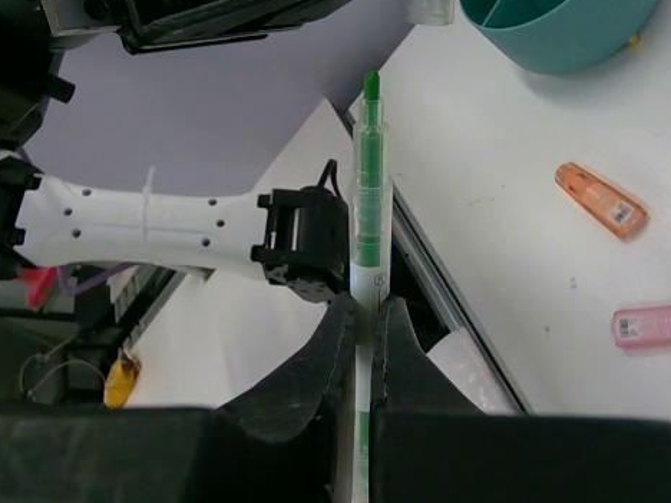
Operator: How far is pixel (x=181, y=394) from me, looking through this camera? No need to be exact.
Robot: ~81 cm
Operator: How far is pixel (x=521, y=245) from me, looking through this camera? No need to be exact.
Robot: ~46 cm
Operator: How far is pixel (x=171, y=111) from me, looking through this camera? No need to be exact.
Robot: ~71 cm
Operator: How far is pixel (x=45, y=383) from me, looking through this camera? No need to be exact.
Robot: ~251 cm
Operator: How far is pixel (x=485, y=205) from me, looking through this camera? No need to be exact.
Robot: ~50 cm
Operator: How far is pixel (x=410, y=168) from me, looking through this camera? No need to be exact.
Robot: ~59 cm
